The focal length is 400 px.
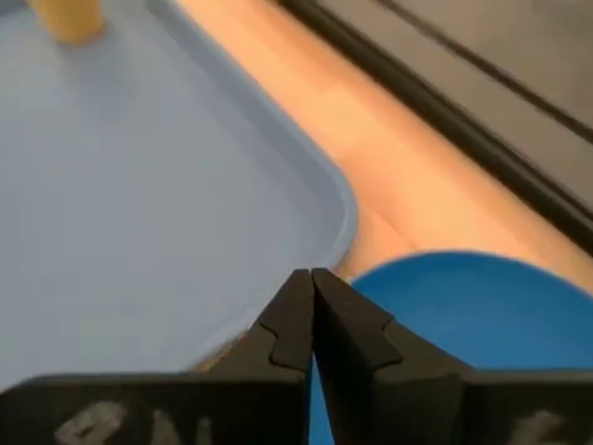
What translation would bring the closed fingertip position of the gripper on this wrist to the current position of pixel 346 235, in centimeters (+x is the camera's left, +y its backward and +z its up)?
(-2.8, -16.5, 1.0)

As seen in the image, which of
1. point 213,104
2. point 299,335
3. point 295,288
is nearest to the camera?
point 299,335

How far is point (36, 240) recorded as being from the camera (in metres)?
0.283

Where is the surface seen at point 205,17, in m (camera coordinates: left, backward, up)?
(0.097, -0.423, 0.218)

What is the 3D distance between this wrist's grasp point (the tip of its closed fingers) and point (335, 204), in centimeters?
19.1

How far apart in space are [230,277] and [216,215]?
0.169 feet

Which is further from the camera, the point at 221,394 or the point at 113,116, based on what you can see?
the point at 113,116

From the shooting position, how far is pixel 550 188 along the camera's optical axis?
320 millimetres

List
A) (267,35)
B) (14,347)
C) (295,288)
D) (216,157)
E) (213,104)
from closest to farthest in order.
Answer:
(295,288), (14,347), (216,157), (213,104), (267,35)

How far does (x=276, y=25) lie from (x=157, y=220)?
255mm

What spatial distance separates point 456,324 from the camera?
0.273 meters

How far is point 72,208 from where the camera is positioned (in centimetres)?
29.7

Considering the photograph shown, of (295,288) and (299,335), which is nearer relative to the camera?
(299,335)

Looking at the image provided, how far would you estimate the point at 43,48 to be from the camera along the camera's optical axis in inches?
15.20

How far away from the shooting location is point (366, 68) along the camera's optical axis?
389mm

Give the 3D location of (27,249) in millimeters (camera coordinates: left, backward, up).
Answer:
(193, -278, -19)

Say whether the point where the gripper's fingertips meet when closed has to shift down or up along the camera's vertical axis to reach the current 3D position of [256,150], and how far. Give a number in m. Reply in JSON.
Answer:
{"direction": "up", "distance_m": 0.079}

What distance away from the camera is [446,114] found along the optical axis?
34.8 centimetres

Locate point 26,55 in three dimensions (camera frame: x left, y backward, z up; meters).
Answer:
(0.266, -0.381, 0.165)

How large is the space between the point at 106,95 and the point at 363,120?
0.234 meters

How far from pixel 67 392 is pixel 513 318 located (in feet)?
0.973

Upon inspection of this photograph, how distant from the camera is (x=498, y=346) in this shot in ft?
0.876

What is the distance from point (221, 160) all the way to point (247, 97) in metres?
0.066

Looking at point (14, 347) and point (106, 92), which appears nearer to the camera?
point (14, 347)

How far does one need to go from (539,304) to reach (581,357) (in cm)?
3.9

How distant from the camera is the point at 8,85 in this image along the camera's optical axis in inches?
14.14

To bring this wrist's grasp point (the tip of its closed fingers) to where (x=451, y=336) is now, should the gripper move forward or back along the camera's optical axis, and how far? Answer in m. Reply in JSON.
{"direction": "forward", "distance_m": 0.159}
